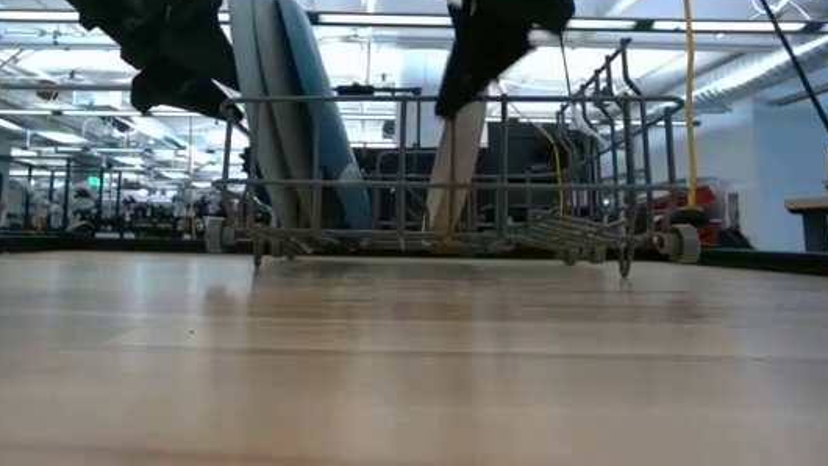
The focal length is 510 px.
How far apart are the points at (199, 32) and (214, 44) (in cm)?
1.5
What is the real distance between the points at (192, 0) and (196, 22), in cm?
1.8
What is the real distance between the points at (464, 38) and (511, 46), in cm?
2.8
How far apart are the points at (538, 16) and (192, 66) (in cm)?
24.7
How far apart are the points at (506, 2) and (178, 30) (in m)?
0.232
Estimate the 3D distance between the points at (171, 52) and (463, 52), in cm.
20.7
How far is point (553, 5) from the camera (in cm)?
23.6
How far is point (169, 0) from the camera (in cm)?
35.6
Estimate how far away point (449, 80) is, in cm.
32.8
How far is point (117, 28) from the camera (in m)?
0.387
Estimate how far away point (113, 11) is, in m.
0.382
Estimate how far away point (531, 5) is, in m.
0.238
